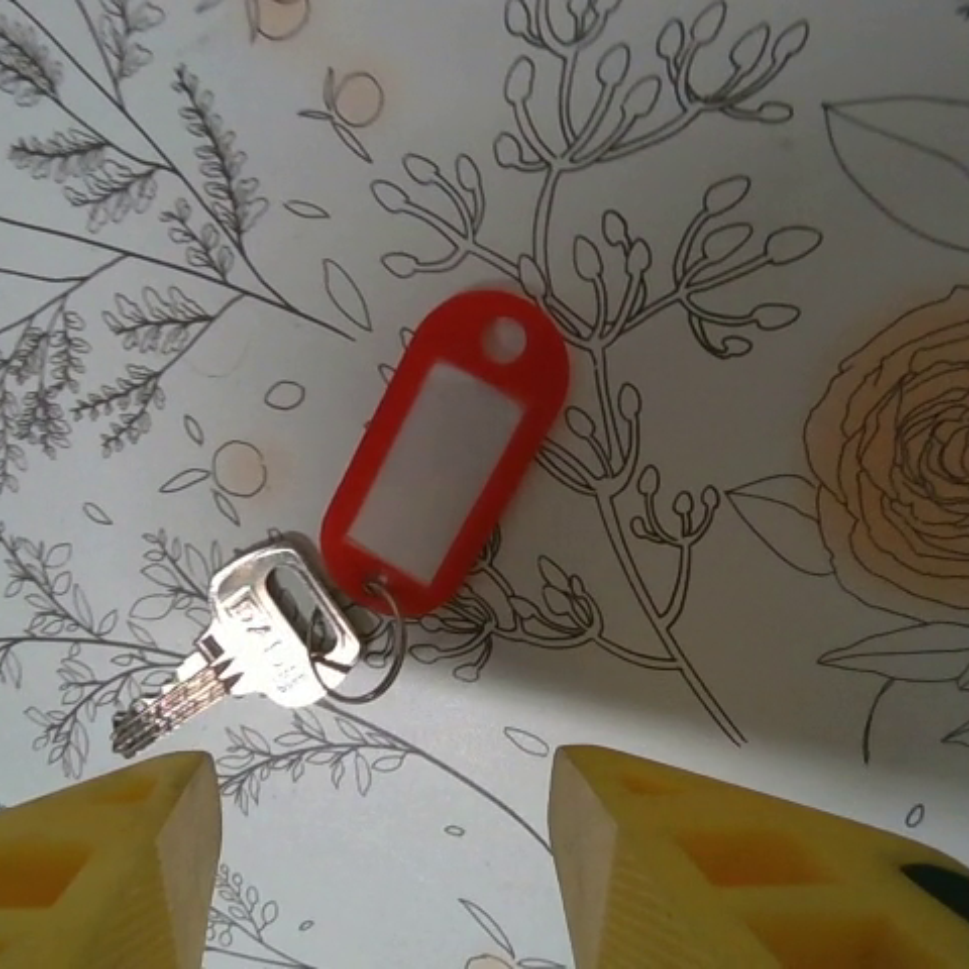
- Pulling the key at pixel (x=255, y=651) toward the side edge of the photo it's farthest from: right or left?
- Right.
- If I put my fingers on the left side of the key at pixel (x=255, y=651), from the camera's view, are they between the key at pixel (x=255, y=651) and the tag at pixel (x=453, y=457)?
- No.
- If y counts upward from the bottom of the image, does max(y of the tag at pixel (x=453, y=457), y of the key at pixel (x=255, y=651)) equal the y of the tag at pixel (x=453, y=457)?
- Yes.
